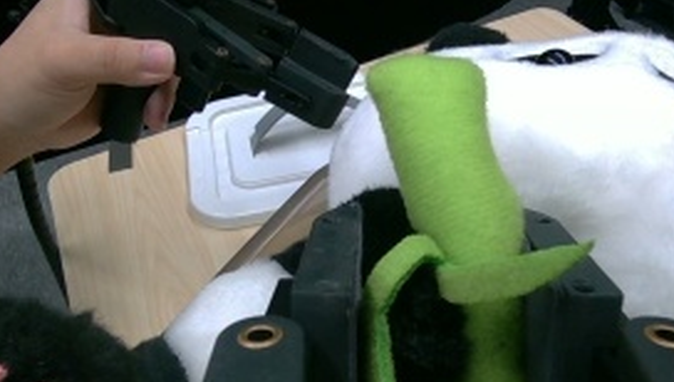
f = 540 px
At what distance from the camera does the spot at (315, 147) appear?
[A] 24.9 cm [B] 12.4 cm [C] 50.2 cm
C

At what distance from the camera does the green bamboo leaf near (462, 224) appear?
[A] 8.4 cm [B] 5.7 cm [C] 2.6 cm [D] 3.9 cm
A

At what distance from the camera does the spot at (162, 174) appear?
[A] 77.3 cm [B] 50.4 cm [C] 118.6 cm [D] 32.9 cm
B

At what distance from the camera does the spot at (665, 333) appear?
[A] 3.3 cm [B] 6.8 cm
B

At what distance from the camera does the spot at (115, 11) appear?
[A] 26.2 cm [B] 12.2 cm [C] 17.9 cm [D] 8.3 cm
A

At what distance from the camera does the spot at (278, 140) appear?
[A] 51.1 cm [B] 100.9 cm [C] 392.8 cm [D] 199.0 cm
A

